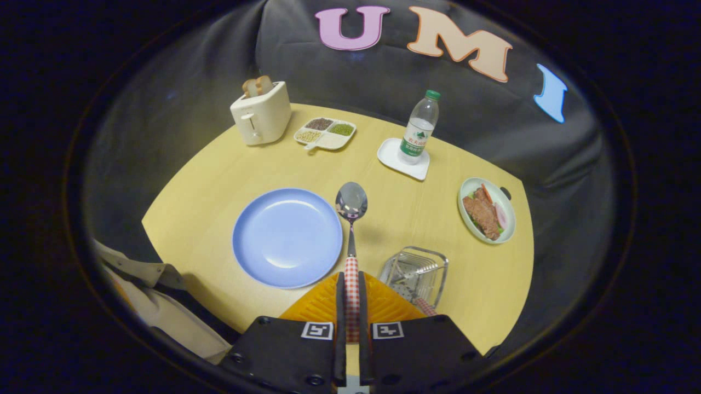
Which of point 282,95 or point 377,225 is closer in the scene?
point 377,225

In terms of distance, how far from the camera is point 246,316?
0.219 m

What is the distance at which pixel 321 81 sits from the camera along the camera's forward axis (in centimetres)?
55.9

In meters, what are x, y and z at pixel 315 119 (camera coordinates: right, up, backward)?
(-0.125, 0.315, -0.509)

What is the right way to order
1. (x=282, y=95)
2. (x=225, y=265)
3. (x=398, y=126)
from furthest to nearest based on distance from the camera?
(x=398, y=126) > (x=282, y=95) > (x=225, y=265)

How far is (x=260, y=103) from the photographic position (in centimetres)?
32.8

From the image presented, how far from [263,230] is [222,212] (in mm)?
139

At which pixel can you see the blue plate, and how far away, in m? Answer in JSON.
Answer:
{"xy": [287, 237], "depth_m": 0.311}

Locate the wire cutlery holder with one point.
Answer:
(414, 273)

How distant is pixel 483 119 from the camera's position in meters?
0.429

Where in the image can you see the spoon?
(351, 219)

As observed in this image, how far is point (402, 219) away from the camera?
354 millimetres

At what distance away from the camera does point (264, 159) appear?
42.6 centimetres

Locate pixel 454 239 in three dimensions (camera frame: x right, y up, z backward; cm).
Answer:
(21.4, -8.8, -33.3)

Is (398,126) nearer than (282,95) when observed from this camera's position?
No

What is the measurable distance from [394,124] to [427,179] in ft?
0.910

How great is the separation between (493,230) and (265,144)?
0.651 meters

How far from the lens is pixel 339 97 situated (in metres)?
0.609

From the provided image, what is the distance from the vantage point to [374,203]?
14.62 inches

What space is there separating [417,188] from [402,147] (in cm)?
12.4
